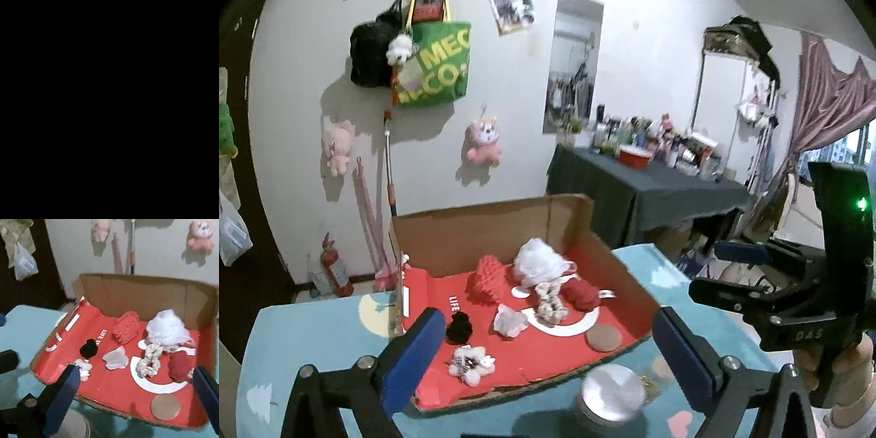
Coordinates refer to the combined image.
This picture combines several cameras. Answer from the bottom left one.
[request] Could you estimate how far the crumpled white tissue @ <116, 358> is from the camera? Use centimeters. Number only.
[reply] 35.9
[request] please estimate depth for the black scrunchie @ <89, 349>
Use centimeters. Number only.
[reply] 38.6
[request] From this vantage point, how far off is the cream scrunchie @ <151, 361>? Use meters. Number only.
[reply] 0.340
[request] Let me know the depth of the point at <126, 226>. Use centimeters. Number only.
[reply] 111.2
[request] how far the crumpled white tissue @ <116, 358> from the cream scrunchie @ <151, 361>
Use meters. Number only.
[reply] 0.073
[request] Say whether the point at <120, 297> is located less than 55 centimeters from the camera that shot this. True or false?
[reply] True.
